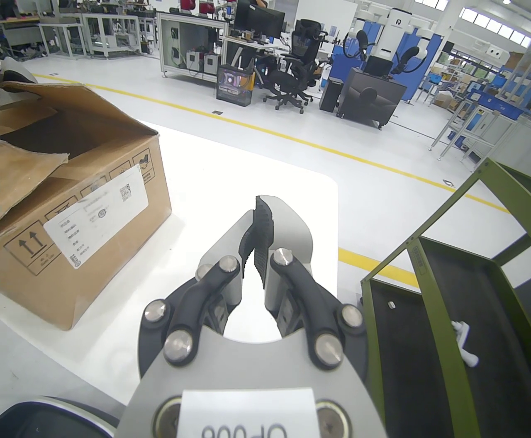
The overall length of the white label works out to 0.13 metres.
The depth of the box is 0.21 metres.
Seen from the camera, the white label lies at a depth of 0.23 metres.
